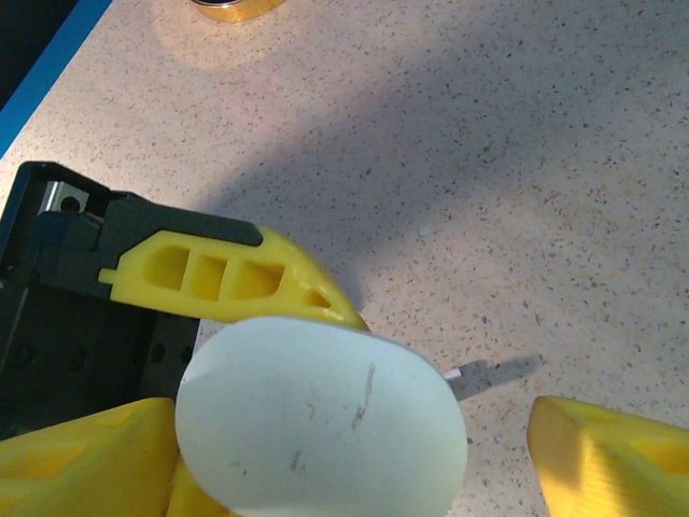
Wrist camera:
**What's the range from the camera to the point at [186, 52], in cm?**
Roughly 41.4 centimeters.

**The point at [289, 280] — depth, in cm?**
10.1 centimeters.

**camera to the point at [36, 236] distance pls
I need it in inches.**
Roughly 4.2 inches.

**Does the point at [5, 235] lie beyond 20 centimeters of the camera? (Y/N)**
N

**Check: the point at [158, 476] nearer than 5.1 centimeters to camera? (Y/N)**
N

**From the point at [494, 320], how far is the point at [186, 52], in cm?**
Somewhere around 38.1 centimeters.

